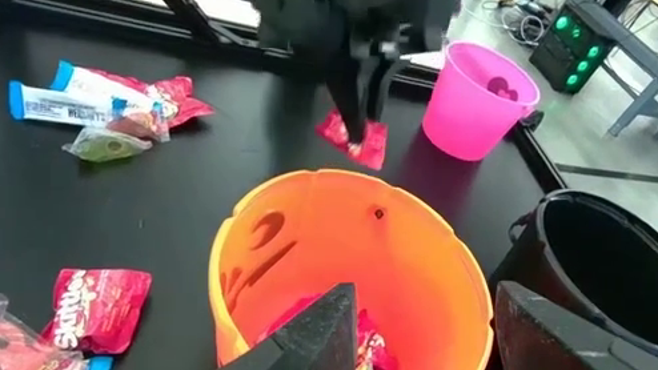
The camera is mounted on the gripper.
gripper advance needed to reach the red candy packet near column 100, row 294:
17.3 centimeters
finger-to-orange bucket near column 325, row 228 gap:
24.5 centimeters
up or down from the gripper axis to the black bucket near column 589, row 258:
Down
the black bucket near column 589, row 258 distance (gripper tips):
42.1 centimeters
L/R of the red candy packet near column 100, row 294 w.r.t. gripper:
Left
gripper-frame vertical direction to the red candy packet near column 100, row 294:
Down
